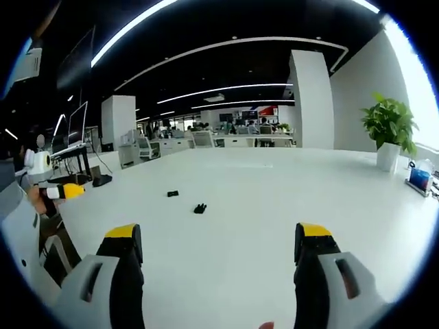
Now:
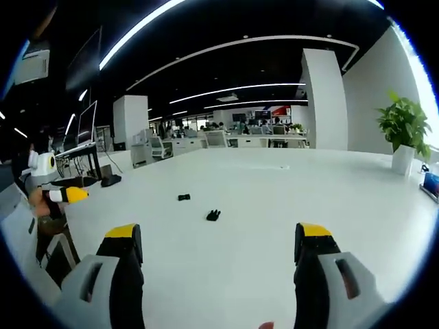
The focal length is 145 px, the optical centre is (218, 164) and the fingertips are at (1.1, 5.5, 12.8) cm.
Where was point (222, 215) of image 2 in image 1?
[208, 210]
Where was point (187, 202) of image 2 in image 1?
[176, 198]
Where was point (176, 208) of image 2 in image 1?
[166, 204]
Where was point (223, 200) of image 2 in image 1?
[211, 198]
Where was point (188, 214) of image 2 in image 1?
[178, 210]
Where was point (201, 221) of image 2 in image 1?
[191, 217]
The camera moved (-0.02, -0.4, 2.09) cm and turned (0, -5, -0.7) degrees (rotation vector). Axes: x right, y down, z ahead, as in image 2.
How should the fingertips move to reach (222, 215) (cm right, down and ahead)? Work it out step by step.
Same point in image 1: (208, 210)
Lens distortion: small
Without the rotation = (208, 210) rotated by (0, 5, 0.7) degrees = (220, 210)
Parallax in y = 210 - 215 = -5 px, too small to triangulate
Estimated depth ≈ 27.1 cm
Right of the camera ≈ 0.6 cm
Down from the camera ≈ 9.9 cm
From the fingertips = (right, down, depth) - fingertips = (0.6, 9.9, 27.1) - (1.1, 5.5, 12.8) = (-0.5, 4.4, 14.3) cm
Between the fingers? no
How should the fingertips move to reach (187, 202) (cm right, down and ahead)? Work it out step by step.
Same point in image 1: (176, 198)
Lens distortion: small
Without the rotation = (176, 198) rotated by (0, 5, 0.7) degrees = (189, 197)
Parallax in y = 197 - 202 = -5 px, too small to triangulate
Estimated depth ≈ 33.4 cm
Right of the camera ≈ -7.5 cm
Down from the camera ≈ 9.2 cm
From the fingertips = (right, down, depth) - fingertips = (-7.5, 9.2, 33.4) - (1.1, 5.5, 12.8) = (-8.6, 3.7, 20.6) cm
Between the fingers? no
